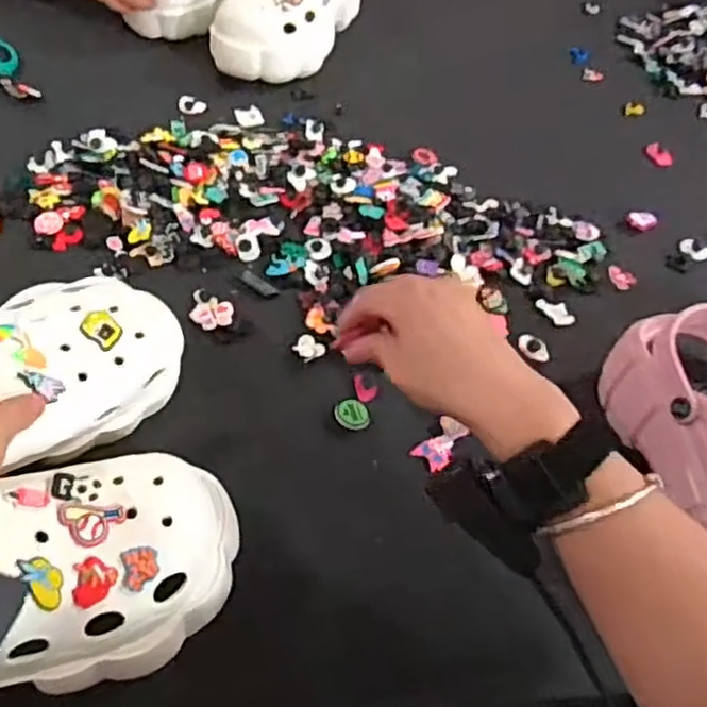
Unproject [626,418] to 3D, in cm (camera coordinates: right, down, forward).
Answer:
(19.4, 4.7, 57.0)

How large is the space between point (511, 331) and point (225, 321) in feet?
0.797

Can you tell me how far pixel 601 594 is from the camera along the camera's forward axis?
1.296 ft

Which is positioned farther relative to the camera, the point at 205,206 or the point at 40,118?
the point at 40,118

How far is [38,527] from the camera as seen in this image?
1.213ft

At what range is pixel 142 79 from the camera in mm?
796

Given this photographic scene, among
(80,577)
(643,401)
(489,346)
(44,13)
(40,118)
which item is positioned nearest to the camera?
(80,577)

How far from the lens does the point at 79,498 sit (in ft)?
1.275

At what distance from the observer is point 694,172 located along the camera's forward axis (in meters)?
0.862

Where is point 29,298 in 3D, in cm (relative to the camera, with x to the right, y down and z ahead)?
(-22.8, -4.0, 47.3)

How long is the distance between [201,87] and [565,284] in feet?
1.477

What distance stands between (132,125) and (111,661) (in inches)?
22.35

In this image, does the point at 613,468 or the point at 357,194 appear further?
the point at 357,194

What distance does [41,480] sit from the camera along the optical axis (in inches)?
15.12

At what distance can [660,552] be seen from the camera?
37.9 centimetres

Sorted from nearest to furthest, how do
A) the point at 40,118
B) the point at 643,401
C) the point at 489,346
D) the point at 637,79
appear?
1. the point at 489,346
2. the point at 643,401
3. the point at 40,118
4. the point at 637,79

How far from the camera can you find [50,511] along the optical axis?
14.86 inches

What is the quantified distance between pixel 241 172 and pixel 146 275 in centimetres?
16.7

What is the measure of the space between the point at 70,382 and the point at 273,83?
50.7cm

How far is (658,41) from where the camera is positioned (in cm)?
102.1

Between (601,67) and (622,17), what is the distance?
0.476 feet

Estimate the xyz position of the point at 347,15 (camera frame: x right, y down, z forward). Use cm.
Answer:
(-1.5, -42.2, 90.2)

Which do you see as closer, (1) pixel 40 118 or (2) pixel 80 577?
(2) pixel 80 577
